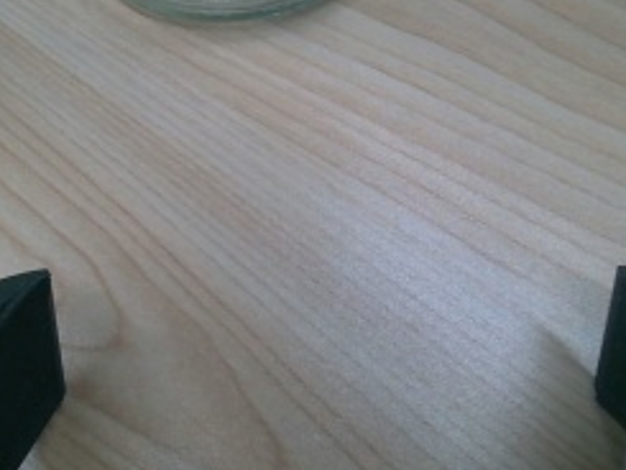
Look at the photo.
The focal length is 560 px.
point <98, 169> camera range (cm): 11.5
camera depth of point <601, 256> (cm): 11.3
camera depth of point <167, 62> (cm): 13.0
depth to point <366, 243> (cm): 11.1
